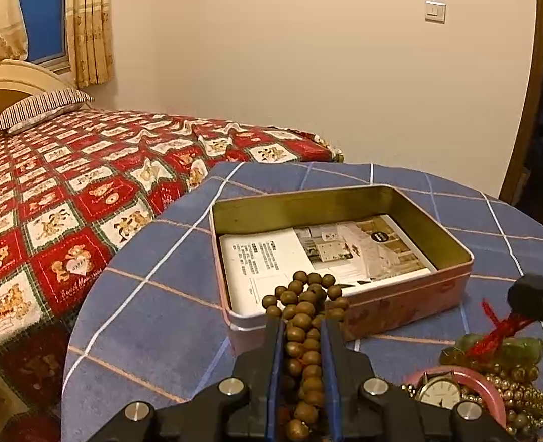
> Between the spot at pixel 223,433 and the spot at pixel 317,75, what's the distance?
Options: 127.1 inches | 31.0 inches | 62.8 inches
62.8 inches
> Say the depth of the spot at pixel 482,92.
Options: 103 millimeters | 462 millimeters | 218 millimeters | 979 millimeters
979 millimeters
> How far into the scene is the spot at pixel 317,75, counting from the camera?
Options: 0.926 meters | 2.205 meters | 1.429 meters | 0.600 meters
1.429 meters
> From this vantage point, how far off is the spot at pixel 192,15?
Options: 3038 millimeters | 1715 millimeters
1715 millimeters
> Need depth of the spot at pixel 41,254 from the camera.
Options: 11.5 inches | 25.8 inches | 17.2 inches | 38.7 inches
11.5 inches
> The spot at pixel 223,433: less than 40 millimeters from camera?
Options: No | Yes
No
